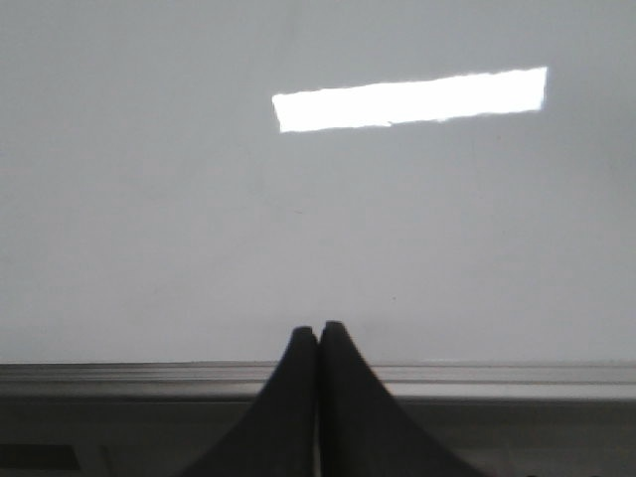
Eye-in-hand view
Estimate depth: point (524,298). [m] Roughly 0.264 m
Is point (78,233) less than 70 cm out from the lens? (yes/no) Yes
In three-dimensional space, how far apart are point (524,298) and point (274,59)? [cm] Roughly 20.8 cm
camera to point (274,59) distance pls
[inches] Roughly 12.3 in
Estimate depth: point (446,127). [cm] Roughly 29.0 cm
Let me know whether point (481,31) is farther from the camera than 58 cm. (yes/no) No
